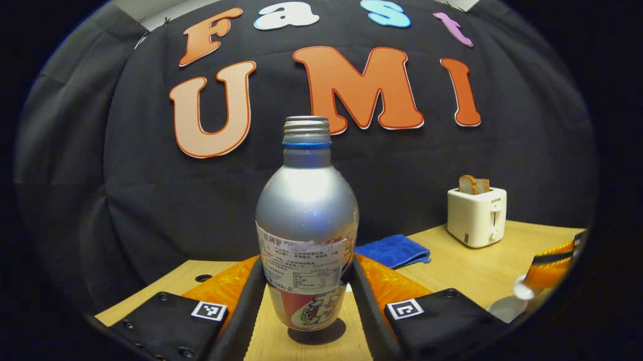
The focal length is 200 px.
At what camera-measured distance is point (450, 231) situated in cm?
43.7

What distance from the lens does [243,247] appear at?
43.4 cm

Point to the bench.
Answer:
[481, 267]

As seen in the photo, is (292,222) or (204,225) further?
(204,225)

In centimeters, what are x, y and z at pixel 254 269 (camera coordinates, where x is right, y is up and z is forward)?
(-4.1, -6.6, 10.9)

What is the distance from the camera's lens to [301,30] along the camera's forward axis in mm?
383

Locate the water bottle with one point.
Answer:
(306, 224)

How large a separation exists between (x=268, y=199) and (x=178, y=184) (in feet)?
1.452

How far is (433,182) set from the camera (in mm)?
475

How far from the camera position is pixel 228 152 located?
1.289 feet

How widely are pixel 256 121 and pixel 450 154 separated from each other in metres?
0.530

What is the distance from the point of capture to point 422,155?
0.455 meters

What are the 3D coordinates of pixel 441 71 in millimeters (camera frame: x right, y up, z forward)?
(389, 379, 433)

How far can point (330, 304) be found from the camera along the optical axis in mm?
109

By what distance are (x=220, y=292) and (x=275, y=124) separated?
1.250 ft

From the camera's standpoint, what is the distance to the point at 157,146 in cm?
37.5

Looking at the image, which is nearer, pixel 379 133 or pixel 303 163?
pixel 303 163

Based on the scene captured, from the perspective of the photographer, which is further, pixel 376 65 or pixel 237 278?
pixel 376 65

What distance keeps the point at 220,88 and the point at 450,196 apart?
668 mm
